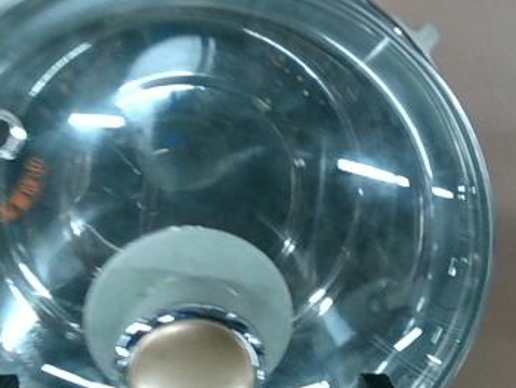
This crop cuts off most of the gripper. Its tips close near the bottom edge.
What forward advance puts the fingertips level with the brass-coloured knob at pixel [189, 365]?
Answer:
7 millimetres.
